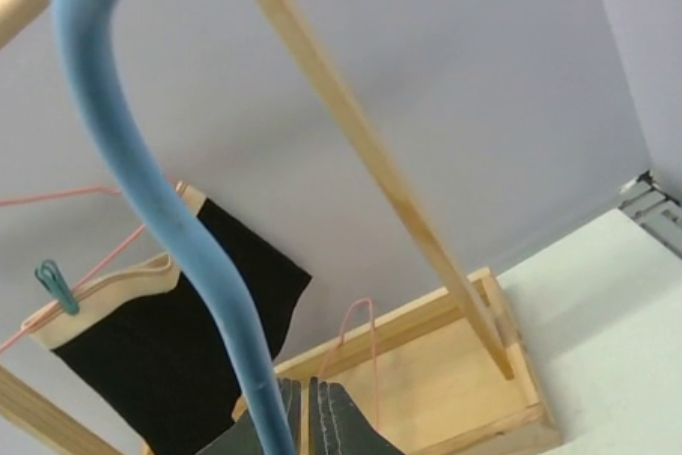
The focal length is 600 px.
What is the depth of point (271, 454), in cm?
8.9
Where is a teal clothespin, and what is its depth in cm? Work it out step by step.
Location: (48, 274)
Edge pixels: (41, 264), (78, 311)
Apparent size = √((78 − 41)² + (311 − 264)²) = 60 px
Actual size ≈ 5.6 cm
Distance from the camera = focal length × actual size ÷ apparent size = 600 × 5.6 ÷ 60 = 56.0 cm
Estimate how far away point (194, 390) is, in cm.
65.0
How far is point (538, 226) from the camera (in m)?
0.786
